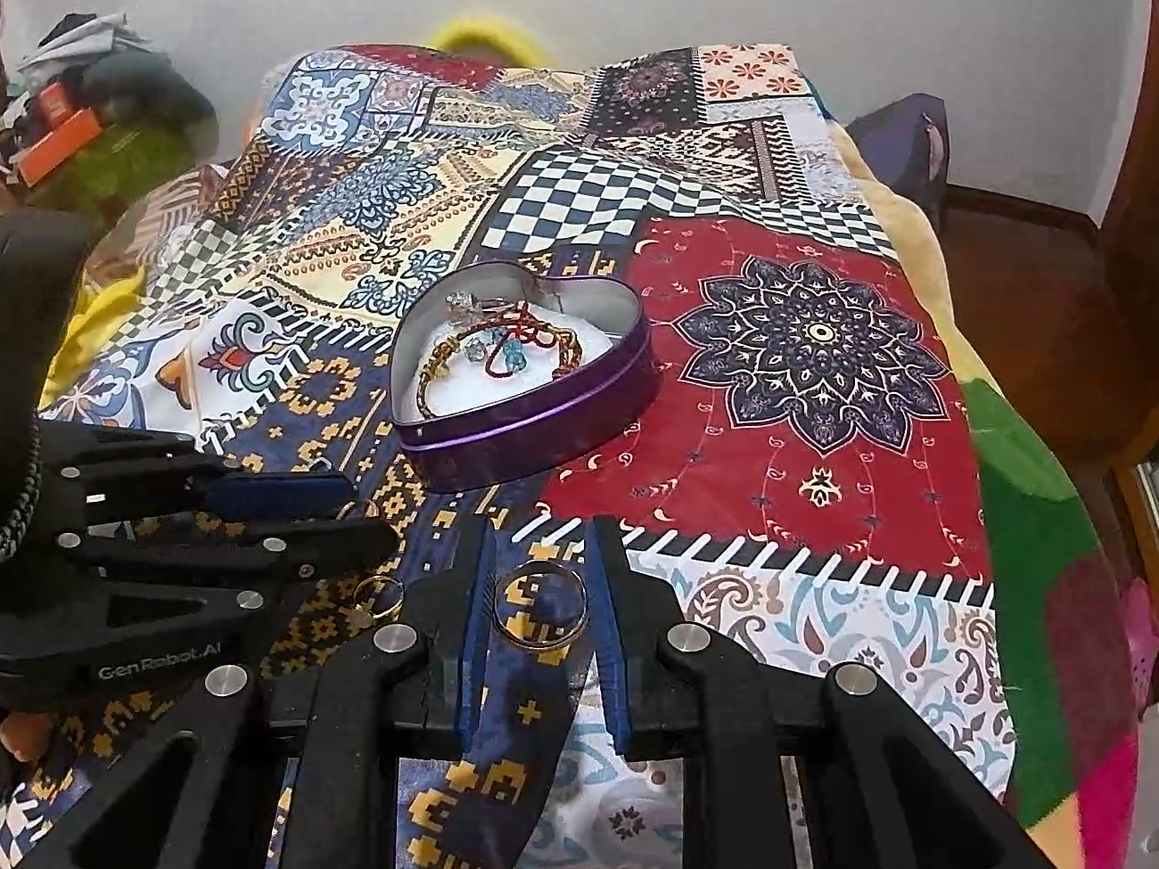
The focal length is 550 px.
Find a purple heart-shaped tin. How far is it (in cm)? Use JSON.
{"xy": [531, 396], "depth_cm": 17.2}
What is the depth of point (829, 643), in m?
0.119
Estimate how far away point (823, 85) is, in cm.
111.7
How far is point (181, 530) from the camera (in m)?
0.188
